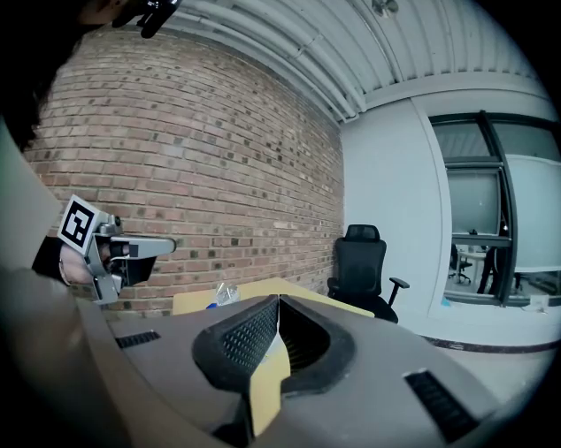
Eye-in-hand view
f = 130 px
the surface at [173, 246] distance to camera:
19 centimetres
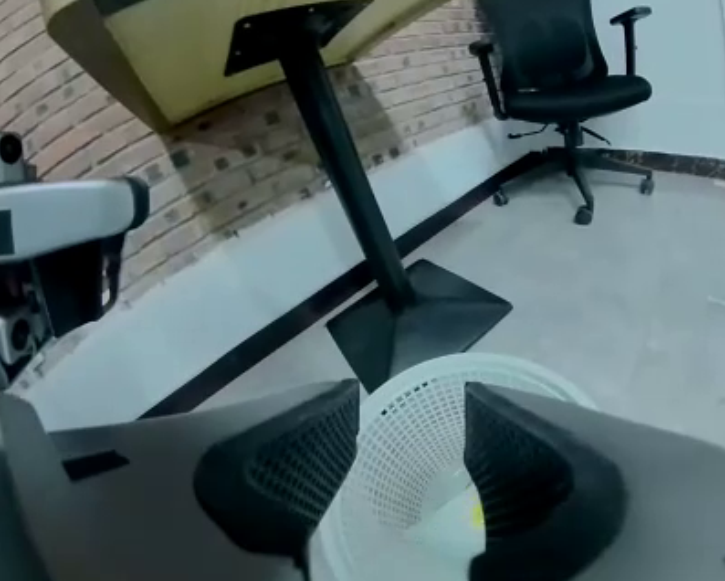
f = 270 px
the surface at [380, 187] distance to camera:
92 centimetres
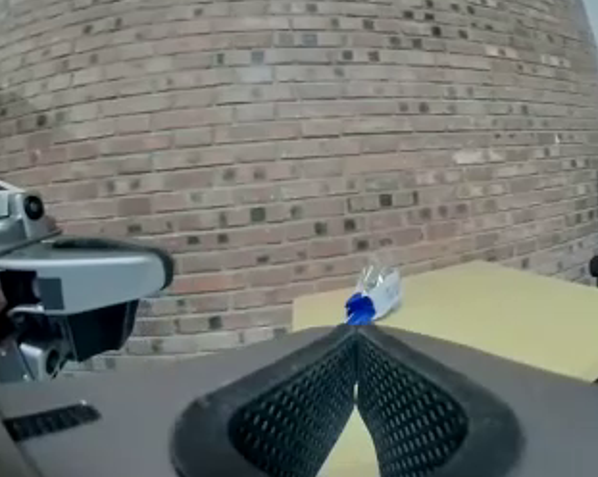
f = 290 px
the surface at [533, 77] distance to camera:
80 centimetres
